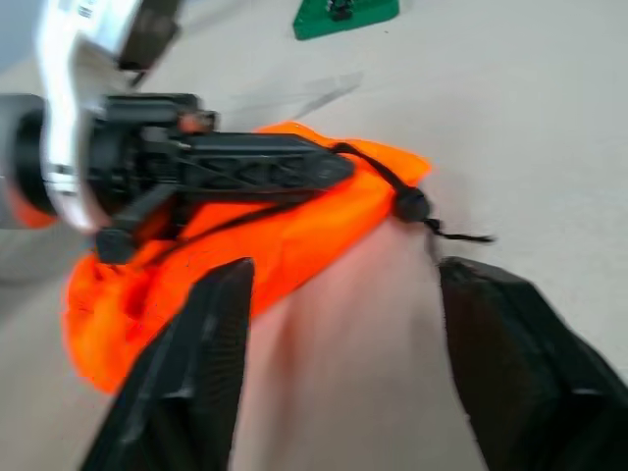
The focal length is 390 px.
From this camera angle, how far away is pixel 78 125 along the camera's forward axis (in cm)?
14.6

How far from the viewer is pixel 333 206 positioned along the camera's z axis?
17.1 centimetres

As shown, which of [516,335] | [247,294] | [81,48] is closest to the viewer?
[516,335]

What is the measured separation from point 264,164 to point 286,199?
1.9cm

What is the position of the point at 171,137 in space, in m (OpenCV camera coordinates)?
(-0.056, -0.039, 0.154)

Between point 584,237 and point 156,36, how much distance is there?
20.5cm

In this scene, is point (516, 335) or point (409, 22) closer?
point (516, 335)

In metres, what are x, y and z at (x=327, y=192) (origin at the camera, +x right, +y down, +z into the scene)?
(0.007, -0.019, 0.174)

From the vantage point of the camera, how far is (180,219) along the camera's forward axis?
0.572 feet

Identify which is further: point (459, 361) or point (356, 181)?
point (356, 181)

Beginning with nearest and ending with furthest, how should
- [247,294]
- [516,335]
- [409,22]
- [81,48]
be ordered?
[516,335]
[247,294]
[81,48]
[409,22]

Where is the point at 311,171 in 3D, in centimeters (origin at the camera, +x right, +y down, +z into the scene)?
(0.0, -2.7, 16.2)

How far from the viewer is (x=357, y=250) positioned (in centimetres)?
19.6

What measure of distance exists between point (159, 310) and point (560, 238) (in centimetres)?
18.2

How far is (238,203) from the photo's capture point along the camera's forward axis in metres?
0.172

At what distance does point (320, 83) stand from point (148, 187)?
21.1 centimetres

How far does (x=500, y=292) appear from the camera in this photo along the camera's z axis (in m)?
0.074

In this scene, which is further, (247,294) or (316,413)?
(316,413)

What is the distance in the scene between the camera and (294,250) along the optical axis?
0.551ft

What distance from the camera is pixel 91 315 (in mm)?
178

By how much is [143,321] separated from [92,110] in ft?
0.305

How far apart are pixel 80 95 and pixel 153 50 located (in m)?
0.039

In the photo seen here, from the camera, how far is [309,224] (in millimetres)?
167
